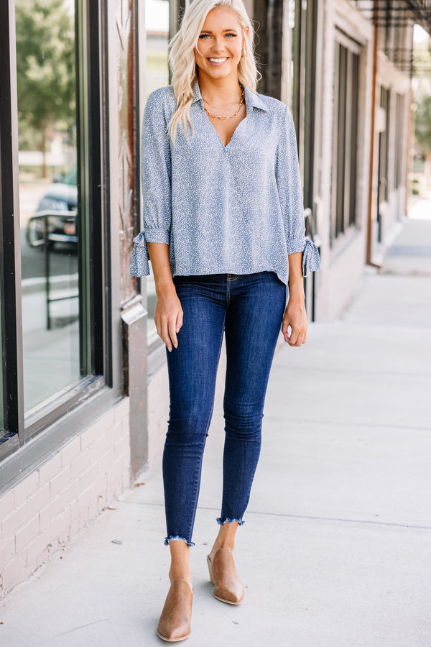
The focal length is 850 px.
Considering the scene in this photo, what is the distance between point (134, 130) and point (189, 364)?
1581 millimetres

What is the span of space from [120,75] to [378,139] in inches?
616

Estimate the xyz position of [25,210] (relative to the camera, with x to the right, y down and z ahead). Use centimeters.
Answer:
(-175, -104, 782)

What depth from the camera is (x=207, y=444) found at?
4531 millimetres

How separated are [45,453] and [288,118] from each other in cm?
143

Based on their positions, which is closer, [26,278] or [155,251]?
[155,251]

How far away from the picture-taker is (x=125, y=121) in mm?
3654

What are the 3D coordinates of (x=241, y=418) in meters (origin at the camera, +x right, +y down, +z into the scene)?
(0.08, 0.30, 2.68)

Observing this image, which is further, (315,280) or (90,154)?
(315,280)

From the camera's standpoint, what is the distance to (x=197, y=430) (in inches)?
100

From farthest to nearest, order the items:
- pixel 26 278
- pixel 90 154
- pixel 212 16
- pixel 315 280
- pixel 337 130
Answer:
pixel 337 130, pixel 315 280, pixel 26 278, pixel 90 154, pixel 212 16

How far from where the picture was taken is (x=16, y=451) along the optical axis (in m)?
2.81

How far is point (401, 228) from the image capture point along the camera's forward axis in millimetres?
24031

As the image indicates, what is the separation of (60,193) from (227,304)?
581 centimetres

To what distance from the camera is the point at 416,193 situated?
45594mm

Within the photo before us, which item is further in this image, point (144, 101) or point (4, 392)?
point (144, 101)

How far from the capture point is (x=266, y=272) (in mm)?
2631

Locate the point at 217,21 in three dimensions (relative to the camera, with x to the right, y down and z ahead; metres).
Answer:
(0.01, -0.89, 2.50)

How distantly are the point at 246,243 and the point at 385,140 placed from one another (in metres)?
20.3

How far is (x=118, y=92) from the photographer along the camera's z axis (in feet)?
11.7

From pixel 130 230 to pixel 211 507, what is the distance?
126 centimetres

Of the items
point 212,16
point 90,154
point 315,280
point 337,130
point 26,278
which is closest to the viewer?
point 212,16

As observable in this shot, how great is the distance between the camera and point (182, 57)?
2539mm
